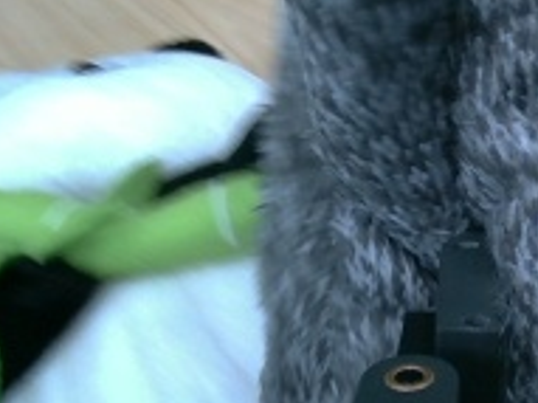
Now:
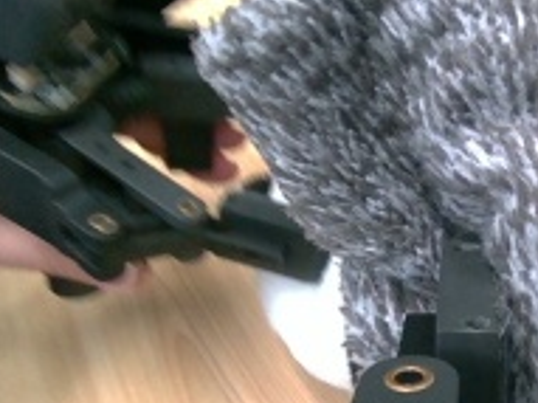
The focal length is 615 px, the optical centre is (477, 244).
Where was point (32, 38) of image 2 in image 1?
out of view
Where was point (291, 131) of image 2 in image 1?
moved
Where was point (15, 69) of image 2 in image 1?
out of view
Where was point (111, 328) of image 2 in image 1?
out of view
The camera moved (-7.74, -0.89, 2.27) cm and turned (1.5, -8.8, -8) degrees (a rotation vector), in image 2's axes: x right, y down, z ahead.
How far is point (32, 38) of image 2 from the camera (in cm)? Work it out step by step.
In image 1: out of view, so can't triangulate
Estimated depth ≈ 16.7 cm
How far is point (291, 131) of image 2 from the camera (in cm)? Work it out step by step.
In image 1: it moved, so can't triangulate
Estimated depth ≈ 9.5 cm
